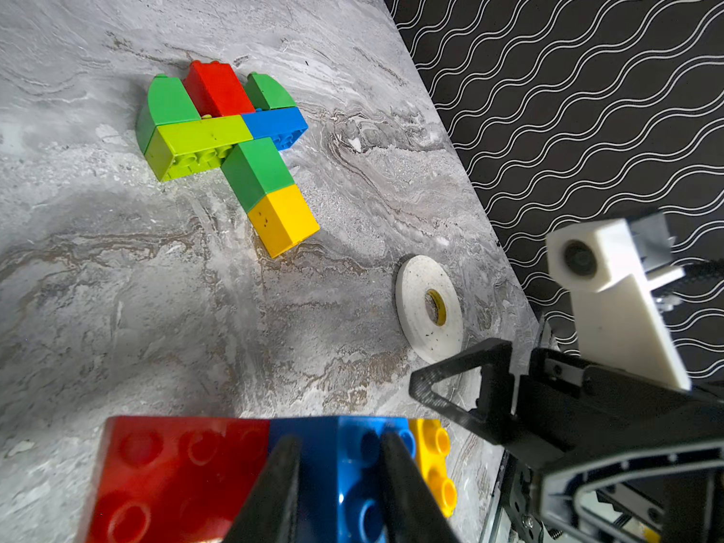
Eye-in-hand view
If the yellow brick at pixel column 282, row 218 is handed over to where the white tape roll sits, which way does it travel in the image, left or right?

Right

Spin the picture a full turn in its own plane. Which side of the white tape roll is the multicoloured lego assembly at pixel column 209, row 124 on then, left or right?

Left

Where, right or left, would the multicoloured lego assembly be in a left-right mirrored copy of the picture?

Right

